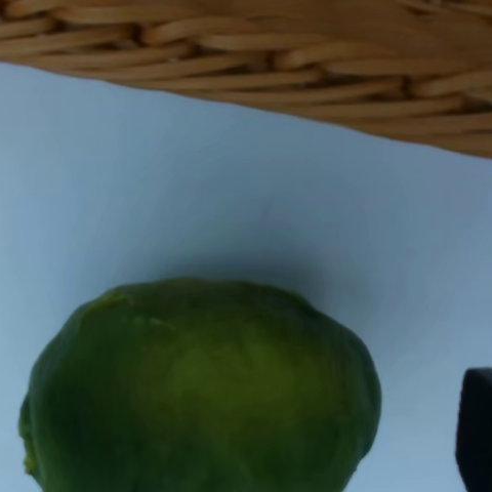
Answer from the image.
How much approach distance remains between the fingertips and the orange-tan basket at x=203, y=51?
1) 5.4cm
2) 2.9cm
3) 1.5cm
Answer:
2)
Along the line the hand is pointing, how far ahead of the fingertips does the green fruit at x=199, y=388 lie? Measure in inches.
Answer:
0.5in.
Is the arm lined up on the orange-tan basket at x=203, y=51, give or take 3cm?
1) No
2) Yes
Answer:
1)
